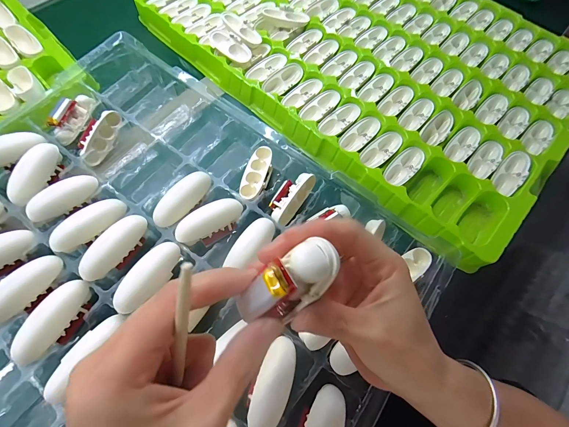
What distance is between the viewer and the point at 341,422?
0.205 meters

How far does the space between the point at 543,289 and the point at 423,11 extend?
903 millimetres

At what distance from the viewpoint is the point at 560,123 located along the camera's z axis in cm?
34.0

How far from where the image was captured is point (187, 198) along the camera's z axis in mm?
272

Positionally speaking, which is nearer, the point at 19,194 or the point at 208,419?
the point at 208,419

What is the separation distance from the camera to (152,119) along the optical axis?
1.108ft

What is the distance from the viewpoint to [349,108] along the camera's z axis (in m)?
0.345

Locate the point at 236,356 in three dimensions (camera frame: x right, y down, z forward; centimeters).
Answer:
(-2.0, 6.0, 11.6)

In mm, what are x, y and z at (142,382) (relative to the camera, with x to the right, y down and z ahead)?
(-52, 62, 101)

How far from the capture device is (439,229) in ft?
0.909

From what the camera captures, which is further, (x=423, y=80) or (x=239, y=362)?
(x=423, y=80)

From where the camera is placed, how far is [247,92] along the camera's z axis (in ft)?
1.152

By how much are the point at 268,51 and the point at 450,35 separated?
10.76 inches

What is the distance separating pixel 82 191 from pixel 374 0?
1.625ft

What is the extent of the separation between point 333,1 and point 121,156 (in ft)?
1.282

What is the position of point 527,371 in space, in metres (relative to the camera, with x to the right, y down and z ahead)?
(0.549, 0.357, 0.626)

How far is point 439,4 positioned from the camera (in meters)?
0.442

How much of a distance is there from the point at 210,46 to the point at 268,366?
1.278 ft

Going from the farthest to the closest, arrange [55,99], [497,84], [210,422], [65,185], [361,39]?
[361,39] → [497,84] → [55,99] → [65,185] → [210,422]

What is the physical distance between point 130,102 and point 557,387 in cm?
95.7

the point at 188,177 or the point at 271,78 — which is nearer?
the point at 188,177

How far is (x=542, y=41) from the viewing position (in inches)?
15.88

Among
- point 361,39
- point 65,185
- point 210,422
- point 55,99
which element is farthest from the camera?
point 361,39
